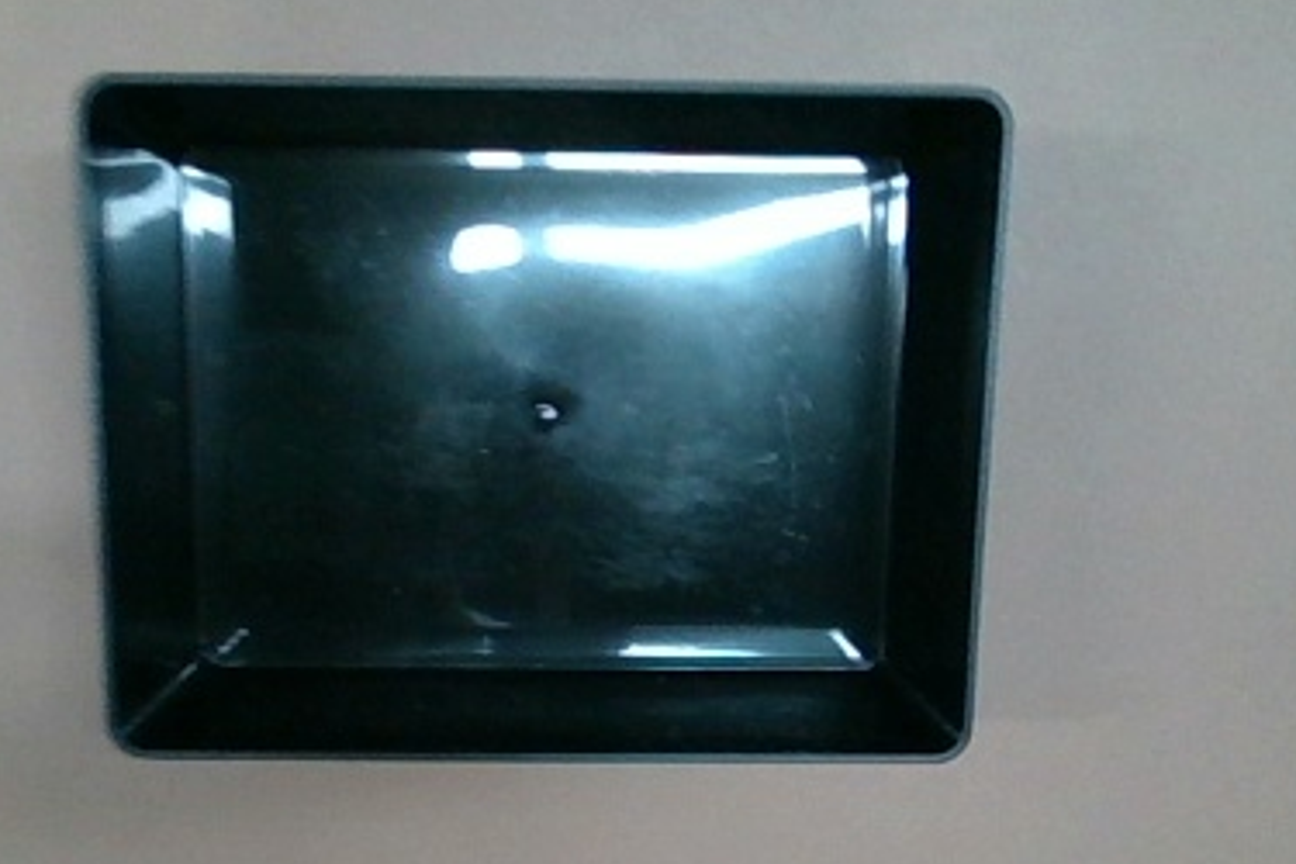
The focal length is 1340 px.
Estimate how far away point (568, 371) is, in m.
0.574
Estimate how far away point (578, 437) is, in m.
0.579
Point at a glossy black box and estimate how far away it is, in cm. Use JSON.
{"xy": [544, 416], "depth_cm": 57.8}
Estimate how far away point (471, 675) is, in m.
0.593
